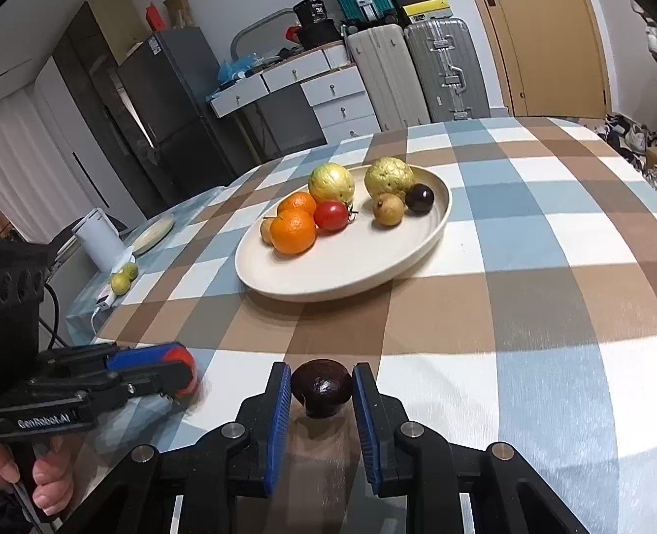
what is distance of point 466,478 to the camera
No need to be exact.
It's 6 centimetres away.
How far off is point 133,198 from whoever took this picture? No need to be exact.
260 centimetres, roughly.
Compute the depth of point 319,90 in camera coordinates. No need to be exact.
Approximately 157 centimetres.
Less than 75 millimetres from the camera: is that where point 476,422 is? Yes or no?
no
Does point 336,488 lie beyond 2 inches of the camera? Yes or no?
yes
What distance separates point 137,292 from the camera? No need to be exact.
Its depth is about 38 centimetres.
